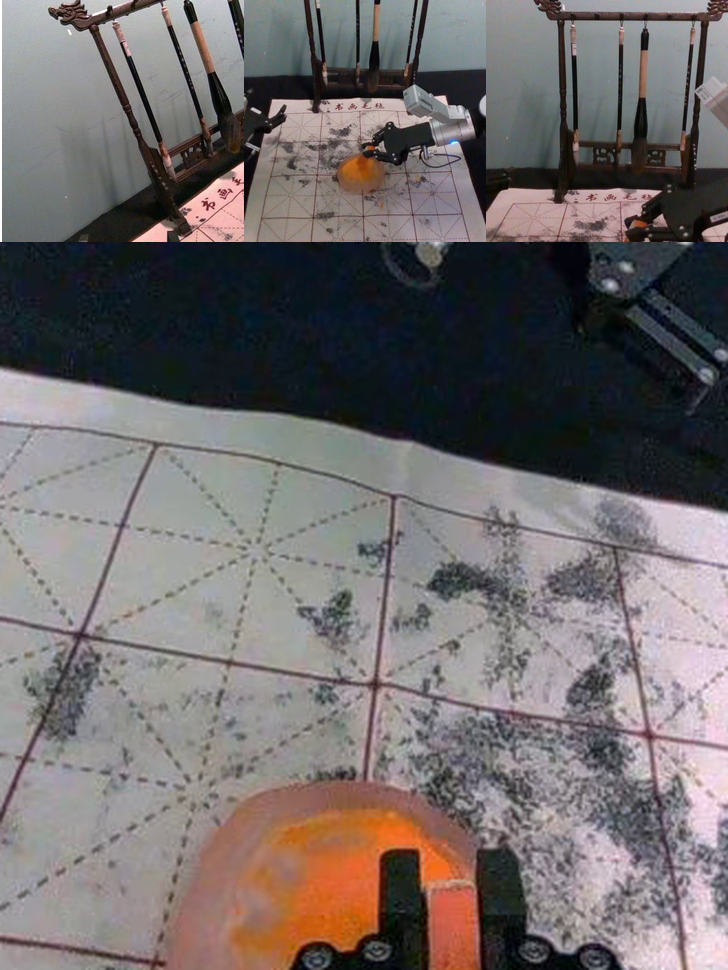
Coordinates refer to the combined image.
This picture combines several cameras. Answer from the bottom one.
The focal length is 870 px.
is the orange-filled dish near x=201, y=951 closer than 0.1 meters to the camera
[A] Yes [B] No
B
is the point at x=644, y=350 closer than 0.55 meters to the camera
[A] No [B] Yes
B
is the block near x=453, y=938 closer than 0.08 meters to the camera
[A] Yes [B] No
B
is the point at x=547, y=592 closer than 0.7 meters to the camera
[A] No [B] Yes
B
